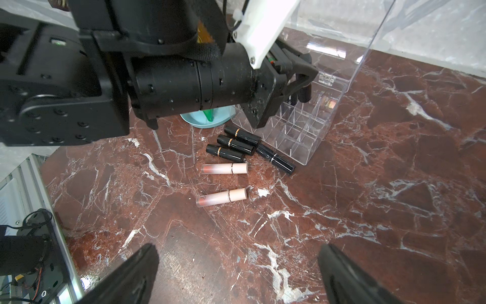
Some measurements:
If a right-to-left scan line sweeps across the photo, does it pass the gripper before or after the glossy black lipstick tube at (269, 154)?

After

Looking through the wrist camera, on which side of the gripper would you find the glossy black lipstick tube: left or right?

Right

